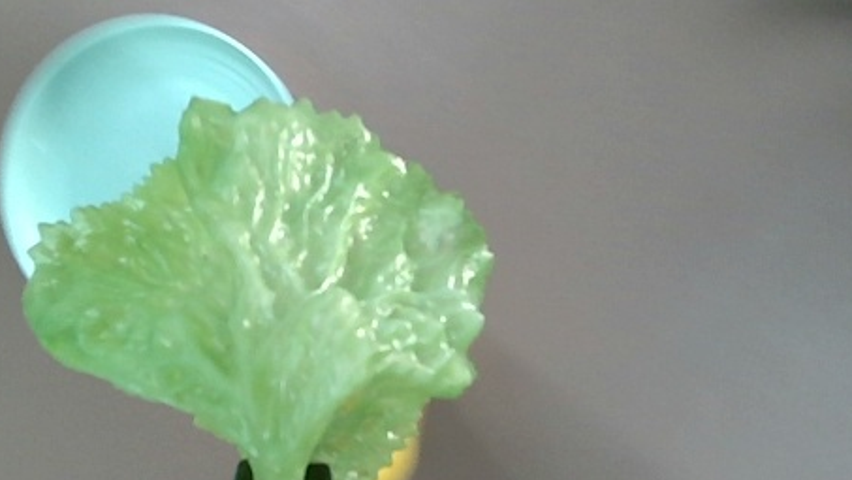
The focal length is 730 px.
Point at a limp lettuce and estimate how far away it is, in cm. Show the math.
Pixel: (283, 287)
Endpoints: (199, 424), (482, 232)
Span in pixels = sqrt((482 - 199)^2 + (424 - 232)^2) = 342 px
Physical span ≈ 7.5 cm
Distance = focal length * physical span / span in pixels = 730 * 7.5 / 342 = 16.0 cm
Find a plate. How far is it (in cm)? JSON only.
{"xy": [94, 115], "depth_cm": 45.5}
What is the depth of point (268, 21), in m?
0.443
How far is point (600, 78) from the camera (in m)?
0.412
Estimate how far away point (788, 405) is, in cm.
40.1
